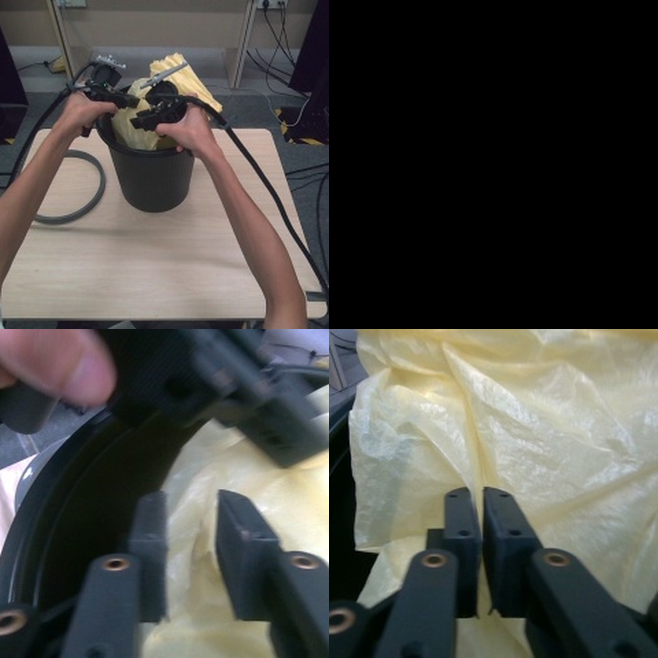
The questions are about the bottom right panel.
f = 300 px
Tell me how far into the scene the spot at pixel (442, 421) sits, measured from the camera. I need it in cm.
12.5 centimeters
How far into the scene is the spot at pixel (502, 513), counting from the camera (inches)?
3.6 inches
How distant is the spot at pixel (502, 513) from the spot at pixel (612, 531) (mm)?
82 millimeters
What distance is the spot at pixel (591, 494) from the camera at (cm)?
15.4 centimeters
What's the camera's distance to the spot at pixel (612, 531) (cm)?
15.2 centimeters
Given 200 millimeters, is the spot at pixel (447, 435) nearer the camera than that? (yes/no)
Yes
